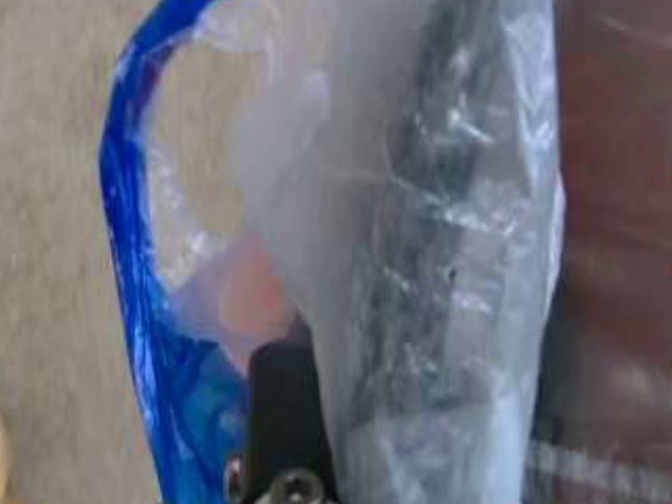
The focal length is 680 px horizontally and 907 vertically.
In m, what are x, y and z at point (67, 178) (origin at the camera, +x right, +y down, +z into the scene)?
(-0.177, -0.036, 0.438)

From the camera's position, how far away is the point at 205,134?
48.9 cm

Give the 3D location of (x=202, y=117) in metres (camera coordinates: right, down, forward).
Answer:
(-0.097, -0.072, 0.490)

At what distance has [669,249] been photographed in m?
0.203

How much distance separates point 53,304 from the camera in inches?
16.56

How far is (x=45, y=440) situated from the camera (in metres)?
0.404

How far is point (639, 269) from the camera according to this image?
0.675ft

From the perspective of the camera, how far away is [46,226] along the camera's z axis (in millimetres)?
427

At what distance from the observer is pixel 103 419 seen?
42.2cm

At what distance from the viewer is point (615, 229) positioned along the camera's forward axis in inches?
8.12

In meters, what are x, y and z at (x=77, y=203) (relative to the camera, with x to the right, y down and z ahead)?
(-0.171, -0.024, 0.438)

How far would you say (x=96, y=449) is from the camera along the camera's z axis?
16.44 inches
